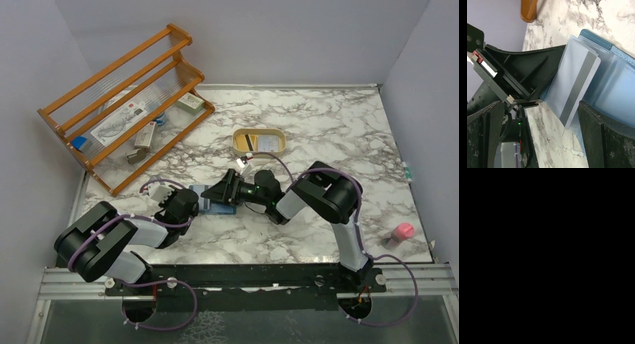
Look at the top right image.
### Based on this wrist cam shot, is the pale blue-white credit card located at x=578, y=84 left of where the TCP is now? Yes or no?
no

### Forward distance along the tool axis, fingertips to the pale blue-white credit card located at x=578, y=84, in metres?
roughly 0.013 metres

